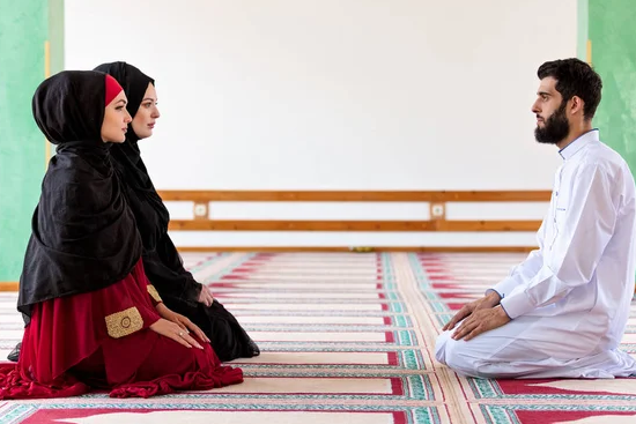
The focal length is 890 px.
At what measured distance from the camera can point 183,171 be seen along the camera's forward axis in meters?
8.17

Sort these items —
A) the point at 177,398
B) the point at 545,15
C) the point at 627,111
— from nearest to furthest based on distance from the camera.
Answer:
the point at 177,398 → the point at 627,111 → the point at 545,15

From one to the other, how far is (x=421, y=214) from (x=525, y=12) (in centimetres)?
205

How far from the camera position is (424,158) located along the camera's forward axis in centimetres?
811

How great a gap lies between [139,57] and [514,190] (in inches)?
143

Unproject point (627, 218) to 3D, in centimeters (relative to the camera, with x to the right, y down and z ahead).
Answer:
(97, 2, 280)

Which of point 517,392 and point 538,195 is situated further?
point 538,195

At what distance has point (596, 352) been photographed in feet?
9.39

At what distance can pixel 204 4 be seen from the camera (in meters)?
8.12

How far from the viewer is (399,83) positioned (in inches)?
318

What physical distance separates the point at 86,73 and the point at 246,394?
1054mm

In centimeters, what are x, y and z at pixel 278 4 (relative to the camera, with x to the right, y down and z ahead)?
(-36, -190, 811)

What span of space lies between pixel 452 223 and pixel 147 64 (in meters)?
3.17

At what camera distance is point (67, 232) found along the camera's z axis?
254 cm

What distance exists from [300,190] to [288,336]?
453cm

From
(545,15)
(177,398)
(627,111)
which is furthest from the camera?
(545,15)

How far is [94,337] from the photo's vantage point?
2539mm

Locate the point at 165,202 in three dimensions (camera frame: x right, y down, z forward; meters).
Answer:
(-1.40, -0.09, 8.16)

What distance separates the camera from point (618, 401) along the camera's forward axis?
2.52m

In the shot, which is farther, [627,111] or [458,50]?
[458,50]

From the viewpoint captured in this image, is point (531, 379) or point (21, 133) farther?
point (21, 133)

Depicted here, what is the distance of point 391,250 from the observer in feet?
26.8

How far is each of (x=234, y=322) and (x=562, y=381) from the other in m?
1.18
